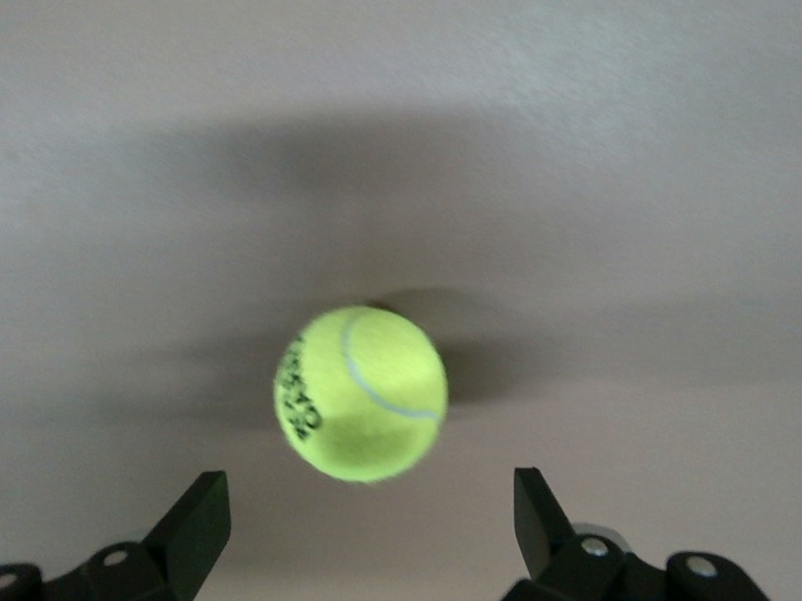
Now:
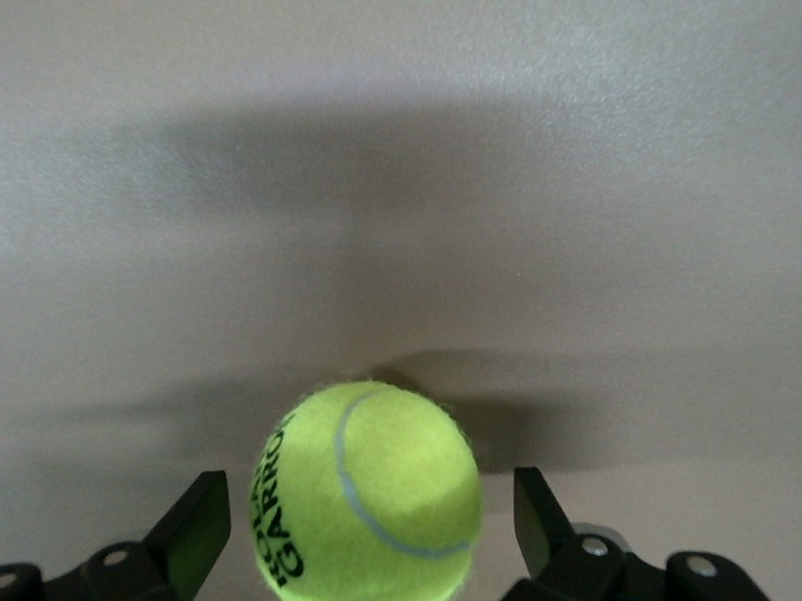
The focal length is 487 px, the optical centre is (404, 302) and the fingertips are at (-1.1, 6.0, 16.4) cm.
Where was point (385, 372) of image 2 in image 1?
[379, 305]
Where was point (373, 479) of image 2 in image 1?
[369, 362]
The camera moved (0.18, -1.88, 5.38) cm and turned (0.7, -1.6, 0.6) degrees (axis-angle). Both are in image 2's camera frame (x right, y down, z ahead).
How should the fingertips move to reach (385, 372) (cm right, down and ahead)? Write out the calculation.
Match in image 1: (379, 305)
Lens distortion: small
Without the rotation = (379, 305) rotated by (-0.7, 1.6, -0.6) degrees = (393, 311)
Parallax in y = 311 - 372 = -61 px
Pixels from centre = 311 - 302 = 9 px
Depth = (focal length · move down - pixels from centre · move ahead) / parallax = (487 · (-1.88) - 9 · 5.38) / (-61) = (-915.56 - 48.42) / (-61) = -963.98 / (-61) = 15.8 cm
Right of the camera = (x - centre x) · depth / focal length = (385 - 404) · 15.8 / 487 = -0.6 cm
Down from the camera = (y - centre y) · depth / focal length = (372 - 302) · 15.8 / 487 = 2.3 cm
From the fingertips = (right, down, depth) - fingertips = (-0.6, 2.3, 15.8) - (-1.1, 6.0, 16.4) = (0.5, -3.7, -0.6) cm
Would the fingertips close on that exact spot? no
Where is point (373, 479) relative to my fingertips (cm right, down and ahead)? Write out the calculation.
Match in image 1: (369, 362)
Lens distortion: small
Without the rotation = (369, 362) rotated by (-0.7, 1.6, -0.6) degrees = (383, 368)
Parallax in y = 368 - 479 = -111 px
Pixels from centre = 368 - 302 = 66 px
Depth = (focal length · move down - pixels from centre · move ahead) / parallax = (487 · (-1.88) - 66 · 5.38) / (-111) = (-915.56 - 355.08) / (-111) = -1270.64 / (-111) = 11.4 cm
Right of the camera = (x - centre x) · depth / focal length = (373 - 404) · 11.4 / 487 = -0.7 cm
Down from the camera = (y - centre y) · depth / focal length = (479 - 302) · 11.4 / 487 = 4.1 cm
From the fingertips = (right, down, depth) - fingertips = (-0.7, 4.1, 11.4) - (-1.1, 6.0, 16.4) = (0.4, -1.9, -5.0) cm
Would the fingertips close on that exact spot? no
